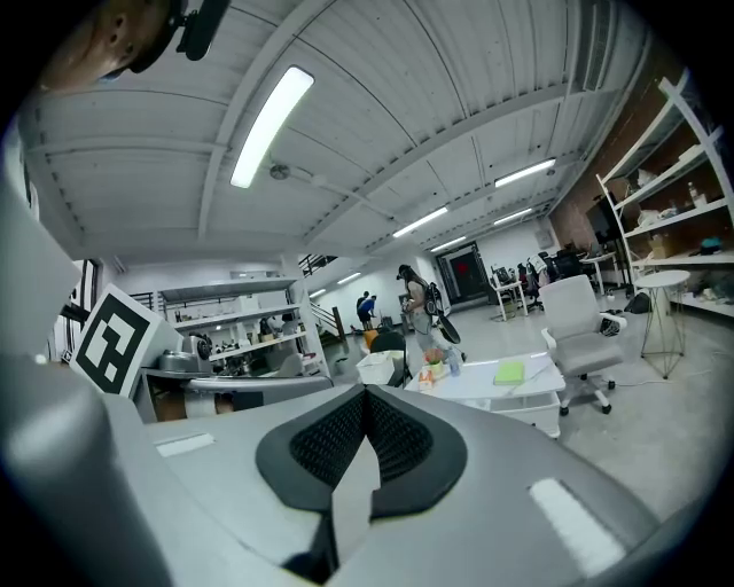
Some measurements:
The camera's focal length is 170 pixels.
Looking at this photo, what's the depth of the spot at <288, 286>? Approx. 2.83 m.
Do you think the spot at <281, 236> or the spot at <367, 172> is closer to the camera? The spot at <367, 172>.
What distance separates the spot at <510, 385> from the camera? Approx. 0.74 m.
